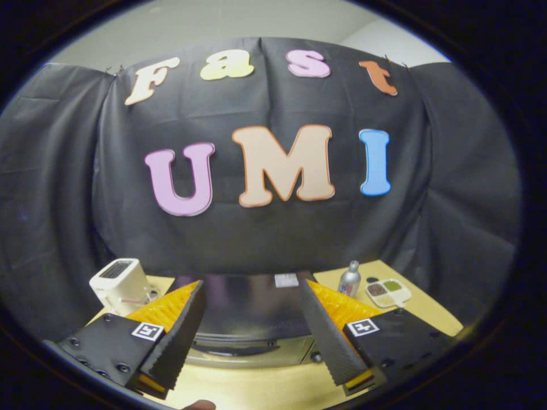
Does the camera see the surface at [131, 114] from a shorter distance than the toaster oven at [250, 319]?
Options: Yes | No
No
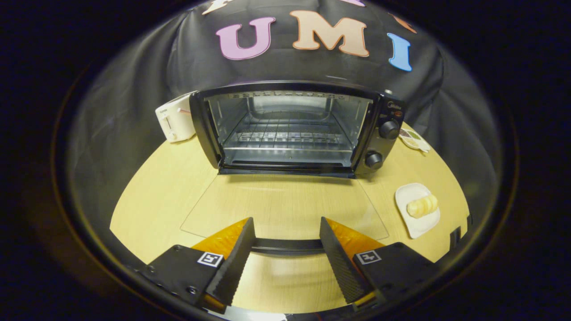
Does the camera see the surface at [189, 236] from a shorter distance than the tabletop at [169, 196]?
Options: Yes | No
Yes
